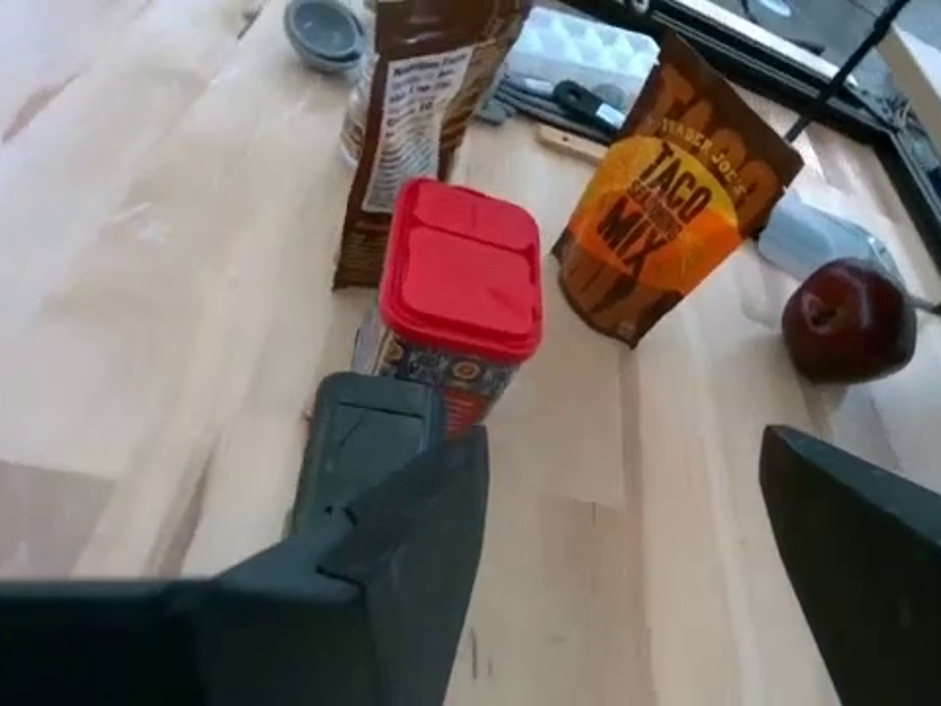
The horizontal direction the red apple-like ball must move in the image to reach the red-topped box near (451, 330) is left.
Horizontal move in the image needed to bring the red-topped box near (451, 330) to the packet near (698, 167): right.
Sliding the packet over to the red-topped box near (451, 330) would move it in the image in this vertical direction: down.
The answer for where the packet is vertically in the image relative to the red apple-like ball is up.
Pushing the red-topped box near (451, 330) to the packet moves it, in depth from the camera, farther
